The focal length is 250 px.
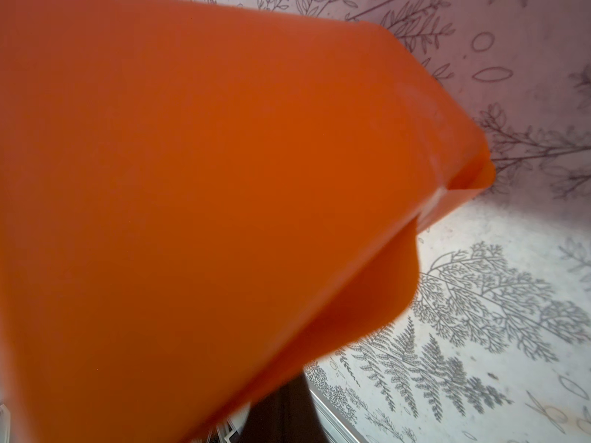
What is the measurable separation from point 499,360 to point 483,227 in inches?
2.52

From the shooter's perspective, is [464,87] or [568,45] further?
[464,87]

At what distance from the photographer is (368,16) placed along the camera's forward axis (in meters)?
0.114

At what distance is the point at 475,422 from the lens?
0.146 metres

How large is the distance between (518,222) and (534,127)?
3.3 centimetres

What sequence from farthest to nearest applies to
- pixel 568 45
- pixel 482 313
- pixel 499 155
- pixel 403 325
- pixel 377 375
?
pixel 377 375, pixel 403 325, pixel 482 313, pixel 499 155, pixel 568 45

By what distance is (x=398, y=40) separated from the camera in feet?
0.356

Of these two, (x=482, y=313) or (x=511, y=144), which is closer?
(x=511, y=144)

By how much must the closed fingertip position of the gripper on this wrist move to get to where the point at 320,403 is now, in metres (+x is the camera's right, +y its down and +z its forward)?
(0.032, 0.137, 0.182)

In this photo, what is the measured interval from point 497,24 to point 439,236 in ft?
0.262

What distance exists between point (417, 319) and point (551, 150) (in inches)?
3.95

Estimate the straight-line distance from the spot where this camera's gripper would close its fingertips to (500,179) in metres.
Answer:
0.107

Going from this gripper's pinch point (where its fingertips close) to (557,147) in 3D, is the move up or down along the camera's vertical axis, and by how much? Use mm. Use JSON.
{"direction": "up", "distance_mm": 72}

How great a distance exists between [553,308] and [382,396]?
13.7 cm

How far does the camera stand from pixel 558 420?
0.381 feet

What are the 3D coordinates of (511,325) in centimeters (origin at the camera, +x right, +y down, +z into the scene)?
(9.5, 4.3, 11.7)

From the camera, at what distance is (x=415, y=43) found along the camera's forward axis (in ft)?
0.344

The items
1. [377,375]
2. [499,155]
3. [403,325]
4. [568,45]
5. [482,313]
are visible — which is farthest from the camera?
[377,375]

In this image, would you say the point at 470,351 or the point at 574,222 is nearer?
the point at 574,222

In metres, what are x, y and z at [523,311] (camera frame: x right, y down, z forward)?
(0.096, 0.035, 0.111)

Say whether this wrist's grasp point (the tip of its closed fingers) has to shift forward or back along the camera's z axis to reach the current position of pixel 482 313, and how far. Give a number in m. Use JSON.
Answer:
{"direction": "forward", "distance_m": 0.028}

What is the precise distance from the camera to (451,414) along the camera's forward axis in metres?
0.156

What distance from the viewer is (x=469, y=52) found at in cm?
9.4

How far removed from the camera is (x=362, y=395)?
21.6cm

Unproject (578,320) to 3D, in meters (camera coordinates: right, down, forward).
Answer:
(0.106, 0.035, 0.100)

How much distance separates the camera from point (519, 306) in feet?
0.366

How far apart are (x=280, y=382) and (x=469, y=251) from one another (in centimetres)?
11.1
